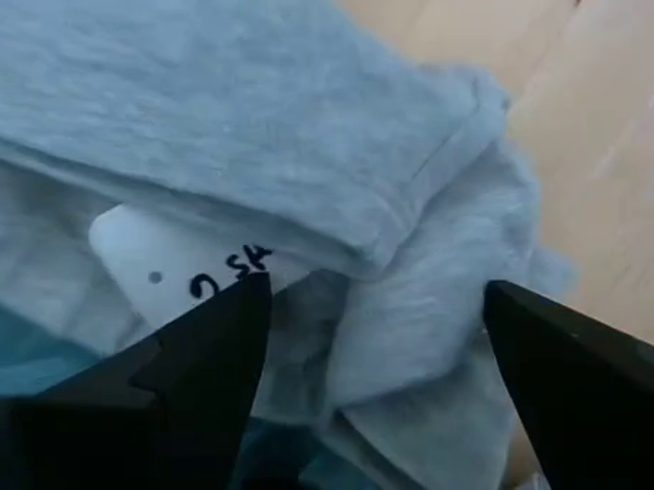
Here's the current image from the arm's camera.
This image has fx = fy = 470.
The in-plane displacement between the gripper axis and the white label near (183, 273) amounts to 4.3 centimetres to the left and 1.1 centimetres up.
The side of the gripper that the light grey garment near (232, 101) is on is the left.
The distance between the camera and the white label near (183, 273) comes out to 10.3 centimetres.
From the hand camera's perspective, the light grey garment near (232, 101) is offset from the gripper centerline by 4.7 centimetres up.
